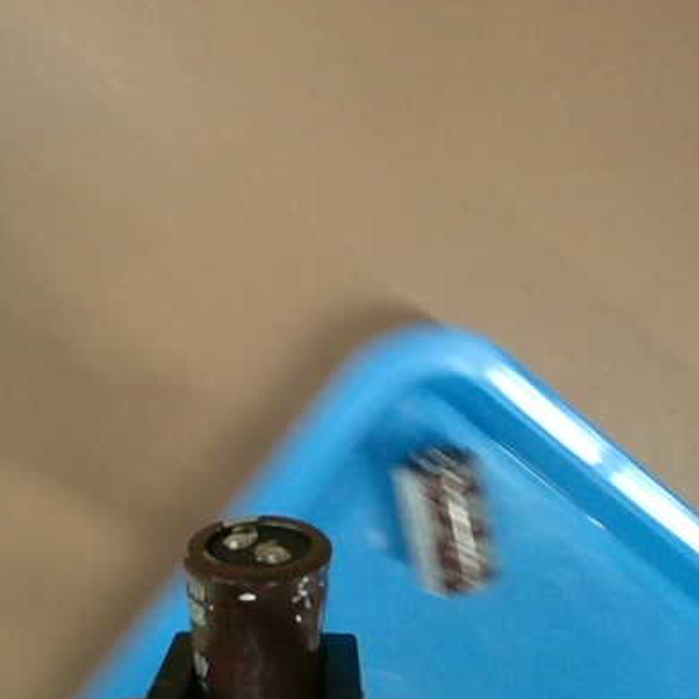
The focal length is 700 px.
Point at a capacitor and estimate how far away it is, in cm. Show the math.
Position in the image: (260, 671)
Edges: (198, 678), (323, 678)
Span in the image = 323 - 198 = 125 px
Actual span ≈ 2.4 cm
Distance from the camera = focal length · actual span / span in the image = 700 · 2.4 / 125 = 13.4 cm
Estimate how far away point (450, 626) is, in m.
0.274
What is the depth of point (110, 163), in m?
0.237
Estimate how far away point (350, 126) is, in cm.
23.6
